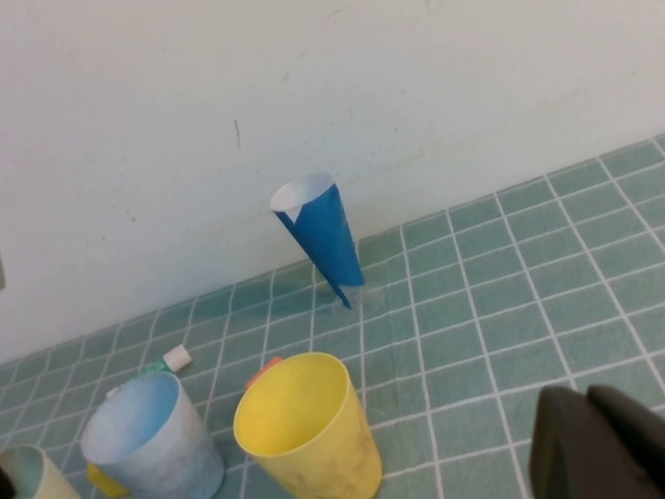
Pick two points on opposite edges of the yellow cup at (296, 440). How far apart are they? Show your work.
Physical size ≈ 7.3 cm
Edges: (253, 457), (364, 415)
Apparent size = √((364 − 253)² + (457 − 415)²) = 119 px
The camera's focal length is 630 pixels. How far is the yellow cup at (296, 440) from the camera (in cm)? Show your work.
Depth = focal length × physical size / apparent size = 630 × 7.3 / 119 = 38.6 cm
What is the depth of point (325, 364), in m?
0.403
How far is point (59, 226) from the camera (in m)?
0.643
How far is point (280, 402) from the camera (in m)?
0.418
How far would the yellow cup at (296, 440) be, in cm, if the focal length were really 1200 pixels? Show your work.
Depth = focal length × physical size / apparent size = 1200 × 7.3 / 119 = 73.6 cm
